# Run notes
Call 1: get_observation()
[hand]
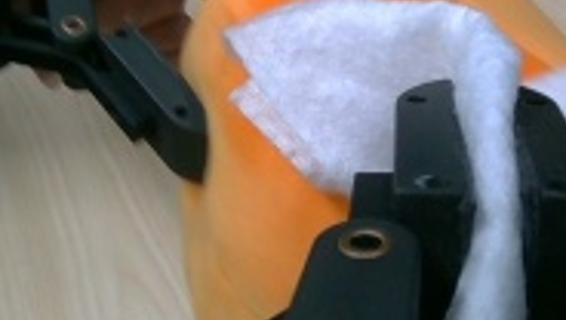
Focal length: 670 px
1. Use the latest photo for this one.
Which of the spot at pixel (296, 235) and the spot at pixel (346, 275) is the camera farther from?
the spot at pixel (296, 235)
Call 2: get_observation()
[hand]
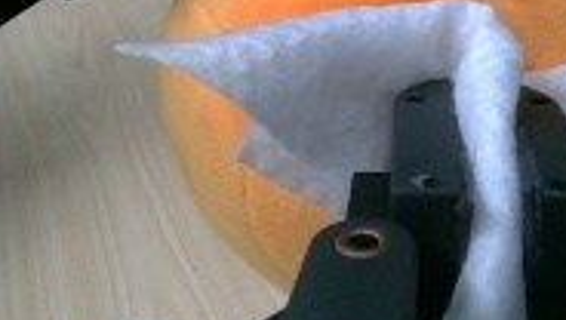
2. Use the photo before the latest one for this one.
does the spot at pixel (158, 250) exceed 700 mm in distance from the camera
no
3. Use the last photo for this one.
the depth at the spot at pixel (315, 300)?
about 62 mm
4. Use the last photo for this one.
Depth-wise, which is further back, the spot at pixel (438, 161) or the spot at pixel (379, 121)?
the spot at pixel (379, 121)
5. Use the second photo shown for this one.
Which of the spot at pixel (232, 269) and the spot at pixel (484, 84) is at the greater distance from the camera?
the spot at pixel (232, 269)
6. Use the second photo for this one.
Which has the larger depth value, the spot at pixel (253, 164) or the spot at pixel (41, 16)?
the spot at pixel (41, 16)
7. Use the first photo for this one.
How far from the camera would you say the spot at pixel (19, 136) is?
about 357 mm
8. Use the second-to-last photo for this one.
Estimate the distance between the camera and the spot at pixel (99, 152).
about 331 mm
